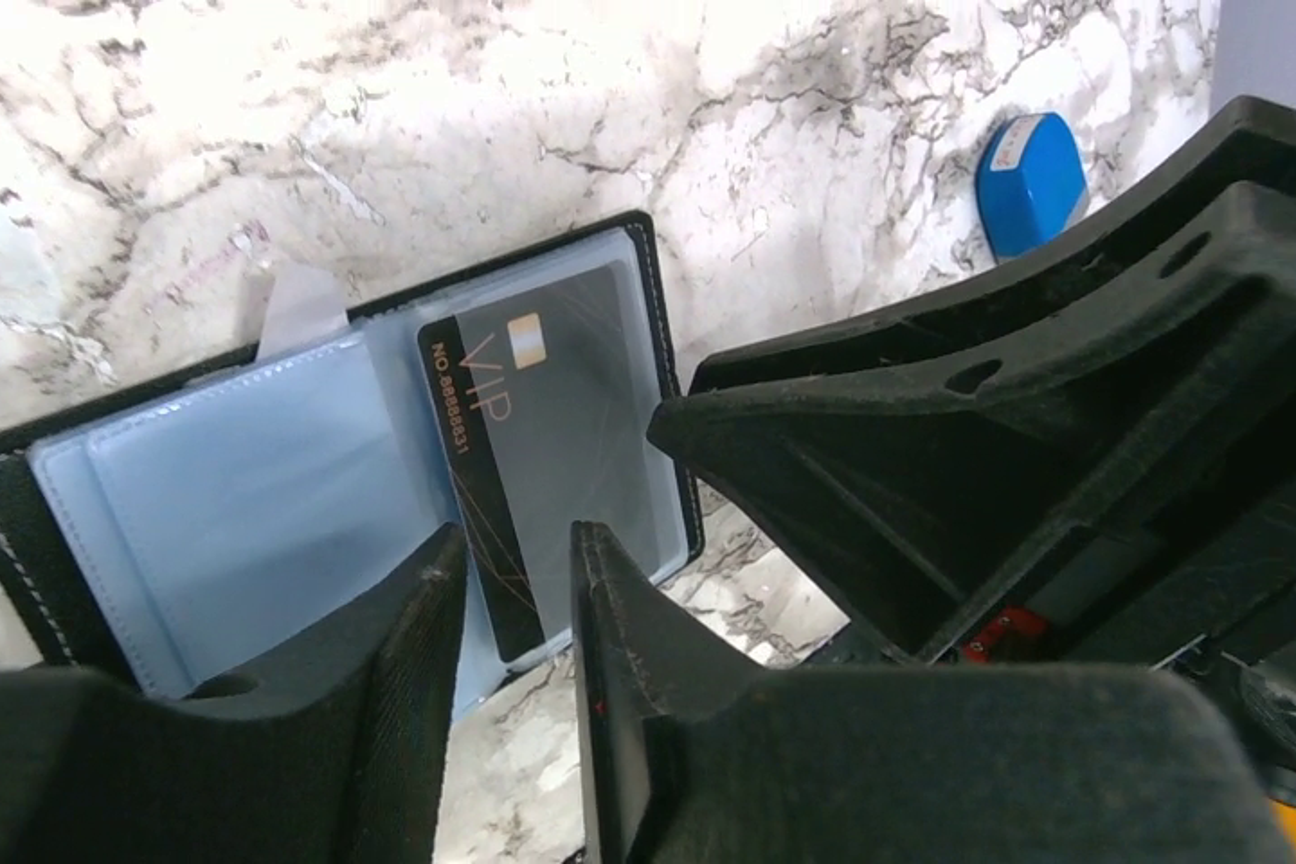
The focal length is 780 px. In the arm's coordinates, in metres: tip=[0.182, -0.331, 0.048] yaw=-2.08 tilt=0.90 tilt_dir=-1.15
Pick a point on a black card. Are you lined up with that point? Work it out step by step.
Black card: pixel (530, 369)
Where the gripper would land if it went straight down: (444, 505)
Error right in the image ~ 0.022 m
Error up in the image ~ 0.028 m
Image right, in the arm's axes = (cos(yaw), sin(yaw)) = (cos(-2.08), sin(-2.08)) = (-0.487, -0.873)
Image up, in the arm's axes = (-sin(yaw), cos(yaw)) = (0.873, -0.487)
Move = error right * image right + error up * image up = 0.022 * (-0.487, -0.873) + 0.028 * (0.873, -0.487) = (0.014, -0.033) m
Goal = tip + move = (0.182, -0.331) + (0.014, -0.033) = (0.196, -0.364) m
Length of the move = sqrt(0.014**2 + (-0.033)**2) = 0.036 m
Lined up (within 0.02 m)? 0.036 >= 0.02, so no
